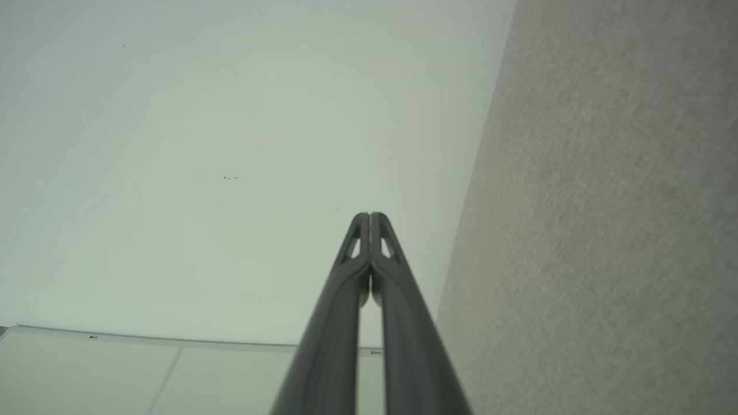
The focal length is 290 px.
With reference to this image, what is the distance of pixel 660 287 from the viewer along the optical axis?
13.2cm

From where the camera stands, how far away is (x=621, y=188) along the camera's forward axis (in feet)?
0.503

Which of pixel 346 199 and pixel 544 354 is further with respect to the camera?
pixel 346 199

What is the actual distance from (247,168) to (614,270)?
65.2 centimetres

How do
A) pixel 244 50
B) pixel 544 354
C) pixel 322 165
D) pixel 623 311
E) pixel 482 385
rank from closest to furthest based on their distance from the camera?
1. pixel 623 311
2. pixel 544 354
3. pixel 482 385
4. pixel 244 50
5. pixel 322 165

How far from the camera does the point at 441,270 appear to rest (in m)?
0.823

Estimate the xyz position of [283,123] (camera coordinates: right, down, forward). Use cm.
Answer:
(-17.9, -17.5, 58.5)

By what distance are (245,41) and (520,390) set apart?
63.8 cm

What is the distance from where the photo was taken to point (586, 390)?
0.580 feet

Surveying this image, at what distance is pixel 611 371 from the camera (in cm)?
15.8

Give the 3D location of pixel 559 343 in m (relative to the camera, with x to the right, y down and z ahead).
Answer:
(0.139, 0.099, 0.203)

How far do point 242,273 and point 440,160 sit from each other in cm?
63.9

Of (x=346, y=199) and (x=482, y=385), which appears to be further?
(x=346, y=199)

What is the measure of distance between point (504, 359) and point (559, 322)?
10.8 cm

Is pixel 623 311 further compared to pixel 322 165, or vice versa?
pixel 322 165

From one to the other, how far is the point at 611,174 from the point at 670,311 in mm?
76

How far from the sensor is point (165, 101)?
0.556 m

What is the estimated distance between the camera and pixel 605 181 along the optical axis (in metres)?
0.165

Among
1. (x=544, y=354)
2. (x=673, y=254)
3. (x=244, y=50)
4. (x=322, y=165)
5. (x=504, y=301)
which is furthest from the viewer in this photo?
(x=322, y=165)

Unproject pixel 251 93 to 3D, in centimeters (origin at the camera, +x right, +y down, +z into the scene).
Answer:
(-23.3, -22.6, 55.2)

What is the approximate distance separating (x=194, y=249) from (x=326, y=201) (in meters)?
0.423

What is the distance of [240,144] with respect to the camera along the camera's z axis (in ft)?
2.000

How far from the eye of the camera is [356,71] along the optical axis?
522 millimetres
